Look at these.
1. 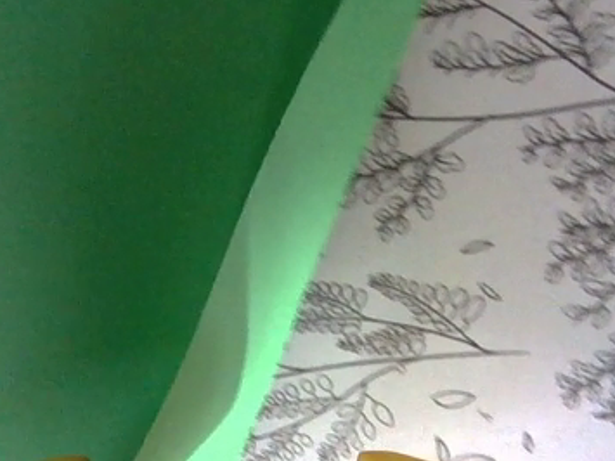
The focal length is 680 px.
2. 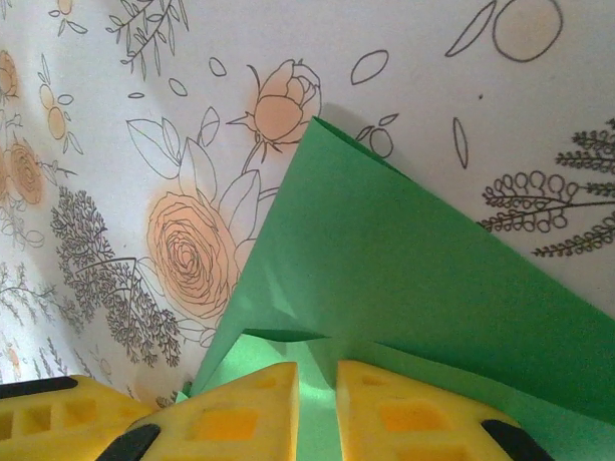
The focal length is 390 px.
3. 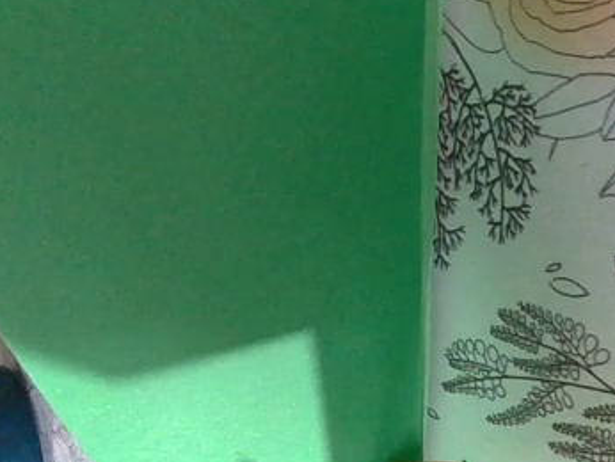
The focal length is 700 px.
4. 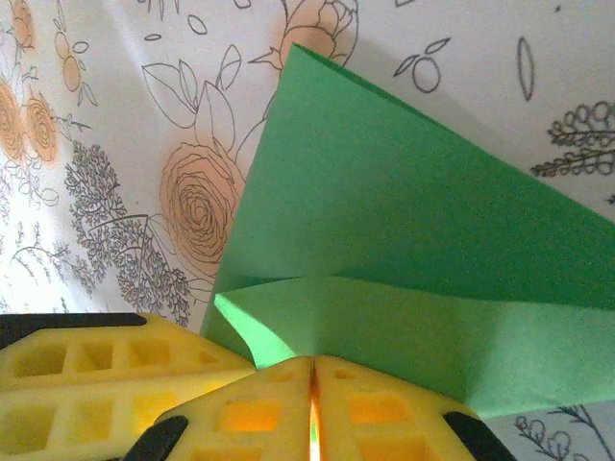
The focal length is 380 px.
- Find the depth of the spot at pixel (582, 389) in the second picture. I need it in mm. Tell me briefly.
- About 64 mm from the camera.
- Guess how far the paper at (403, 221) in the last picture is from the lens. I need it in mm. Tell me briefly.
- Roughly 66 mm.
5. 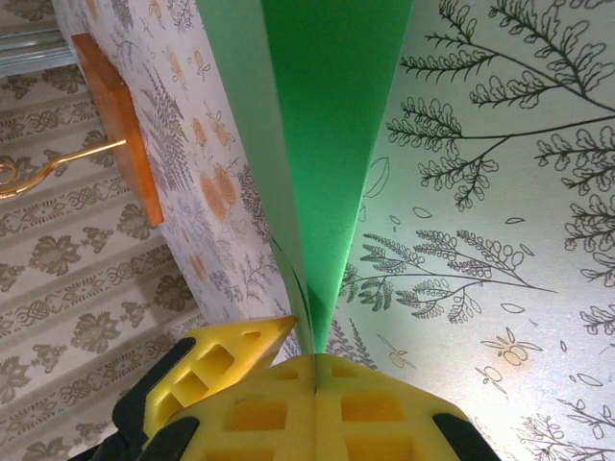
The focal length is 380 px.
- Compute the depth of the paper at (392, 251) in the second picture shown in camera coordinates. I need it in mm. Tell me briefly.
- 77 mm, roughly.
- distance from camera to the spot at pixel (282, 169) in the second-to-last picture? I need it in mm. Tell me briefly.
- Approximately 80 mm.
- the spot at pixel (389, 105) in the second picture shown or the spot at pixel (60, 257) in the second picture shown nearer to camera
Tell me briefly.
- The spot at pixel (389, 105) in the second picture shown.
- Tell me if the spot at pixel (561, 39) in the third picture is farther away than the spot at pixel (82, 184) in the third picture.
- No
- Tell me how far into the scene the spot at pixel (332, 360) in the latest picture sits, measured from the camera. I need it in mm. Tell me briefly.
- Looks like 85 mm.
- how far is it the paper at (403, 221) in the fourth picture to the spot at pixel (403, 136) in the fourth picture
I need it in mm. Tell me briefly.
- My estimate is 15 mm.
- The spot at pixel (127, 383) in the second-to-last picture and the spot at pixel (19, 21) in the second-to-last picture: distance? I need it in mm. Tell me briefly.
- Close to 150 mm.
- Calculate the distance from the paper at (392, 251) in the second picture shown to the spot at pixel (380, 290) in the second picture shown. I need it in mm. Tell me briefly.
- I get 9 mm.
